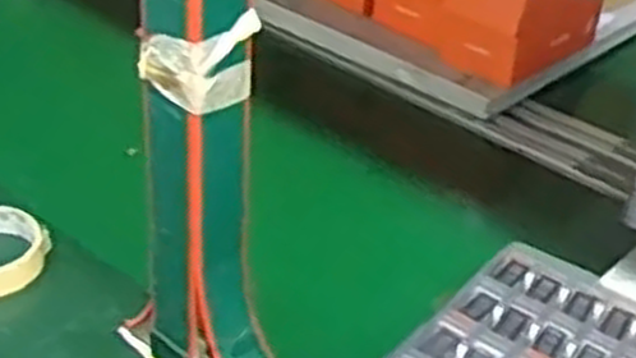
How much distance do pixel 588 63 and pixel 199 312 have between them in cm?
70.8

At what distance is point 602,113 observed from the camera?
145.3cm

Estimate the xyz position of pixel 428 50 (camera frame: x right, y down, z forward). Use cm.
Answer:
(12.8, -14.8, 115.1)

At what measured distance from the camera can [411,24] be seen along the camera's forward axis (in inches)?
44.94

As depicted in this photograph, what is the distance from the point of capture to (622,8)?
49.52 inches

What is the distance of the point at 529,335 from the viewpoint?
0.658 m

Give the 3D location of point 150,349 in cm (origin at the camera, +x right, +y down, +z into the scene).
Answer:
(-11.9, 12.2, 72.0)

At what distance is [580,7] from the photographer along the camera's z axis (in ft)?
3.661

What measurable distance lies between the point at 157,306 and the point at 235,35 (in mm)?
220

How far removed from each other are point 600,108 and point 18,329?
97.6 centimetres

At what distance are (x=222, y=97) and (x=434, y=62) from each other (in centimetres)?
61.7

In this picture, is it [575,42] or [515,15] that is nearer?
[515,15]

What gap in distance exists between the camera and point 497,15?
1.038 meters

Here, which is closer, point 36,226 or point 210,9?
point 210,9

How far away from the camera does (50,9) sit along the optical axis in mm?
1716

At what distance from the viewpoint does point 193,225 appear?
617 mm

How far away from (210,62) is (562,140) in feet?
1.975

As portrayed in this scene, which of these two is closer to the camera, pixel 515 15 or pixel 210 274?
pixel 210 274

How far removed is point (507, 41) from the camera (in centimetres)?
104.4

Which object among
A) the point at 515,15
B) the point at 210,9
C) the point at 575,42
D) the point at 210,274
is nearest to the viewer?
the point at 210,9

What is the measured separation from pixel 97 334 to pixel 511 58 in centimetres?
54.2

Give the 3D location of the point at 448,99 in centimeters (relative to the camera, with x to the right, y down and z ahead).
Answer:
(13.9, -8.4, 105.1)

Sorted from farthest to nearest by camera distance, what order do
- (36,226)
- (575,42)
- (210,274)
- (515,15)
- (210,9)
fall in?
(575,42) → (515,15) → (36,226) → (210,274) → (210,9)
